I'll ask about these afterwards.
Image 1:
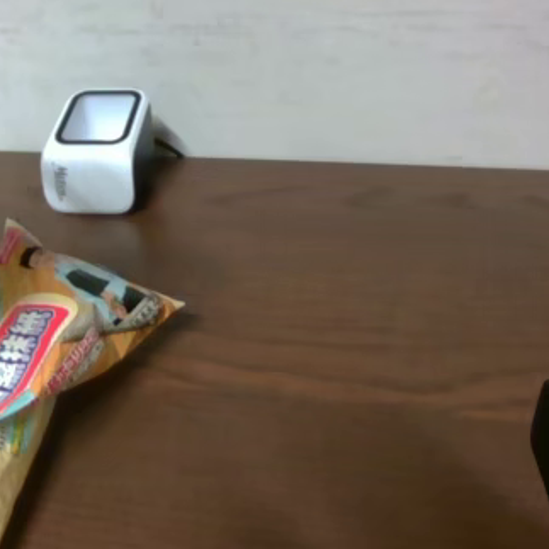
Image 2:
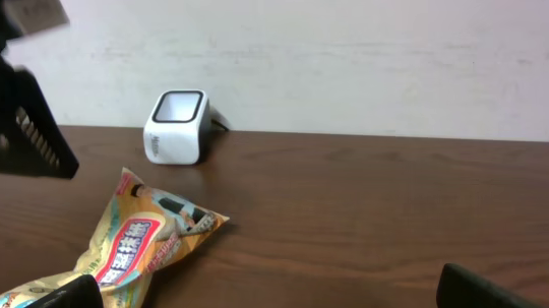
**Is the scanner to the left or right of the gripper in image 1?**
left

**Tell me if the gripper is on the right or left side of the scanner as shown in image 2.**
right

